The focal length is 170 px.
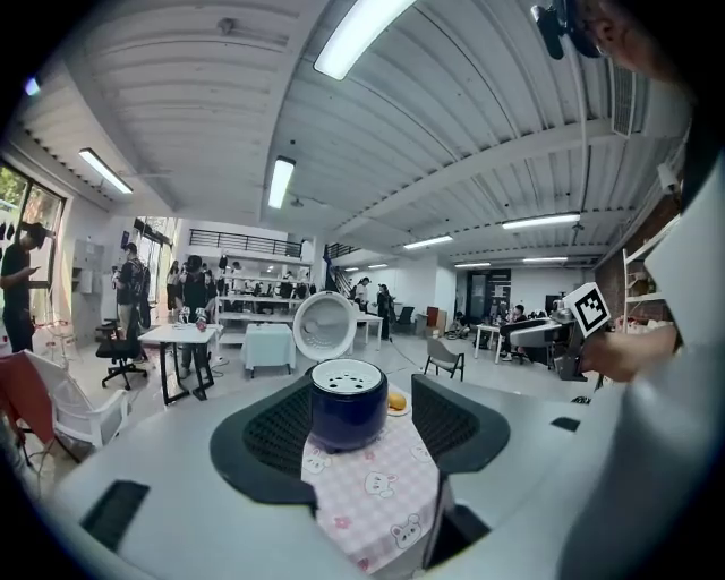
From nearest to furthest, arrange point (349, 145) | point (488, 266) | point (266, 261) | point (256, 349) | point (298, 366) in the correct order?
point (349, 145) < point (256, 349) < point (298, 366) < point (266, 261) < point (488, 266)

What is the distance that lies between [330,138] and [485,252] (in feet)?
16.930

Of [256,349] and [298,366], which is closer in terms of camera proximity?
[256,349]

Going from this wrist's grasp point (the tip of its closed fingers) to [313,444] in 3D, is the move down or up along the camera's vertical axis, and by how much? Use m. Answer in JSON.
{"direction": "down", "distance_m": 0.422}

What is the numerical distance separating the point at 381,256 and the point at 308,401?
17.922 feet

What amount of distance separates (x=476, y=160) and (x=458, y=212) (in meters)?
1.421

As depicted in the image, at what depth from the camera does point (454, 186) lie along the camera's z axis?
209.6cm

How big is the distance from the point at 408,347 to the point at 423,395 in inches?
172.22

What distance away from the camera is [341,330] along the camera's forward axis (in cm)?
70.4

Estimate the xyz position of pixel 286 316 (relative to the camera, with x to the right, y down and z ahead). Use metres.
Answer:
(-1.730, 0.526, 3.777)

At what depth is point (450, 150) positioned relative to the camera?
1.477m

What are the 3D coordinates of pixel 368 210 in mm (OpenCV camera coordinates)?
(148, -1601, 3086)

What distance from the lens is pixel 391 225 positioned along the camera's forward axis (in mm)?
3712

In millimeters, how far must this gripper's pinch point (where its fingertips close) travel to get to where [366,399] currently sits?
388

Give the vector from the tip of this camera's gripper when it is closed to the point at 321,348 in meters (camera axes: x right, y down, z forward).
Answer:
(-0.162, 0.158, 0.530)

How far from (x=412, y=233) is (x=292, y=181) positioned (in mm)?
2915

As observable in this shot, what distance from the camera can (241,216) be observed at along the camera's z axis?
3.095 metres

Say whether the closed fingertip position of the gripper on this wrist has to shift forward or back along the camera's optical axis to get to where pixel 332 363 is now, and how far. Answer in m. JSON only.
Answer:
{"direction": "forward", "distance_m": 0.510}

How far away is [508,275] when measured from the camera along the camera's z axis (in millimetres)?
4486

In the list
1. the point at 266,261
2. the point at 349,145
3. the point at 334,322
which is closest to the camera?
the point at 334,322

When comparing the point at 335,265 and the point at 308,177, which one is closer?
the point at 308,177

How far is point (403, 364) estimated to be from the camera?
311.0 centimetres

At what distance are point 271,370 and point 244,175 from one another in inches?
113.68

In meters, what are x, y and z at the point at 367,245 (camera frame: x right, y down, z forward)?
(0.187, -1.371, 4.726)

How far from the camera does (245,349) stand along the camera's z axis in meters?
1.956

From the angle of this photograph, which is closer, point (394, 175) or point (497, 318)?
point (394, 175)

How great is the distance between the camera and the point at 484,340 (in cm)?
386.8
